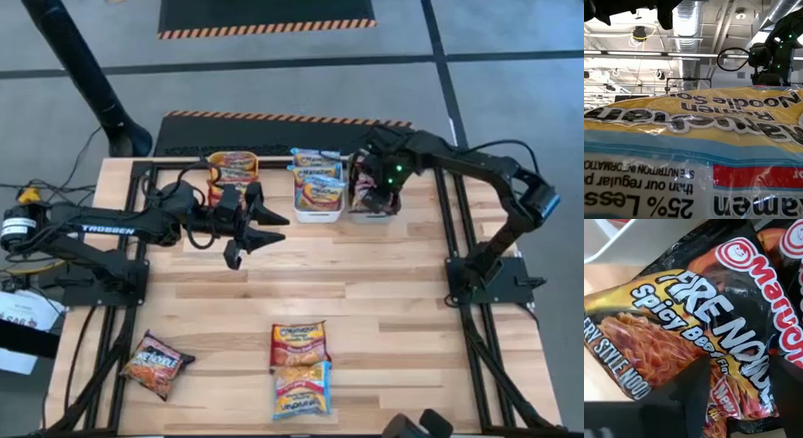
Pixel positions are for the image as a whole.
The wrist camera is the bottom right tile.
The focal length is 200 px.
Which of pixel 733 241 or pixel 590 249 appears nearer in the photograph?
pixel 733 241

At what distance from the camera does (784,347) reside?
93 millimetres

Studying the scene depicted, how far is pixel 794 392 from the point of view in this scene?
0.072m

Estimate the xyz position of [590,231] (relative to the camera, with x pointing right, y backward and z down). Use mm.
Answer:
(-82, -171, -78)

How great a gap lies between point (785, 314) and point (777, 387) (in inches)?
1.36

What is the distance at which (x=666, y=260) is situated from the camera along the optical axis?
9.3 centimetres

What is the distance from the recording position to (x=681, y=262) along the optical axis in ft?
0.297

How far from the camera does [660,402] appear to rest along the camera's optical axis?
0.059 meters

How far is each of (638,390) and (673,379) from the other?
3.0 cm

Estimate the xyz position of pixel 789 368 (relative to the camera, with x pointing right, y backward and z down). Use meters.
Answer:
(0.041, -0.080, 0.017)

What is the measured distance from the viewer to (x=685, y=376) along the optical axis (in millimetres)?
78

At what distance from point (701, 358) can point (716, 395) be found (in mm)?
21

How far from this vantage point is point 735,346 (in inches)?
3.68

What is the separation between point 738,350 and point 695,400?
3.2cm

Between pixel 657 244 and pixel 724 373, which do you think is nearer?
pixel 724 373

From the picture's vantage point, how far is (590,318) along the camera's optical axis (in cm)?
9.6
